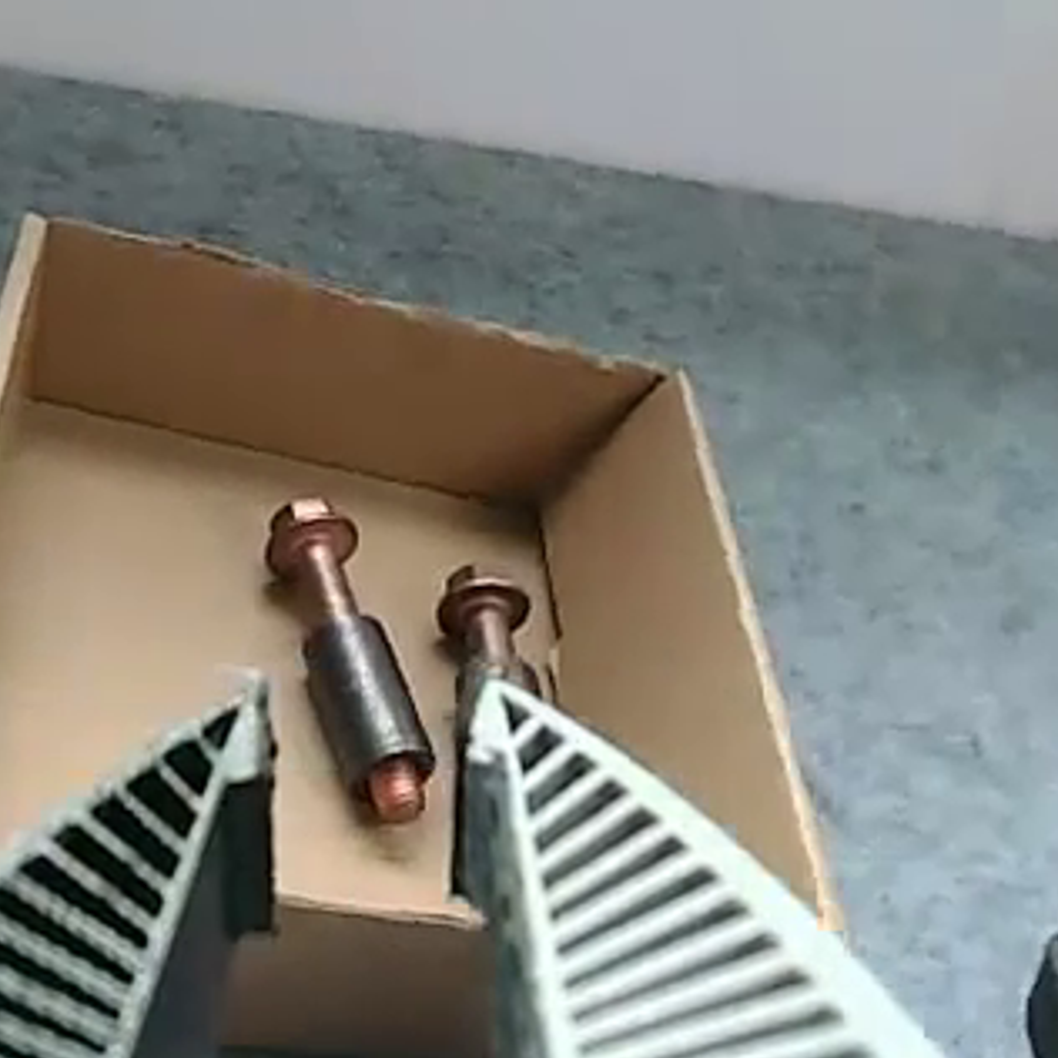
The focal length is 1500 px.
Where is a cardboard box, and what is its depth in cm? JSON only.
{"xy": [172, 386], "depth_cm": 35.1}
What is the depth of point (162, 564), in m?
0.328
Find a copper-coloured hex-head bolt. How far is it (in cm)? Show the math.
Location: (313, 537)
Edges: (311, 500), (311, 597)
Size in the image = 597 - 500 = 97 px
Physical size ~ 2.1 cm
Distance = focal length * physical size / size in the image = 1500 * 2.1 / 97 = 32.5 cm
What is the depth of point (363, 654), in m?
0.305
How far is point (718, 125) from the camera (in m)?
0.529
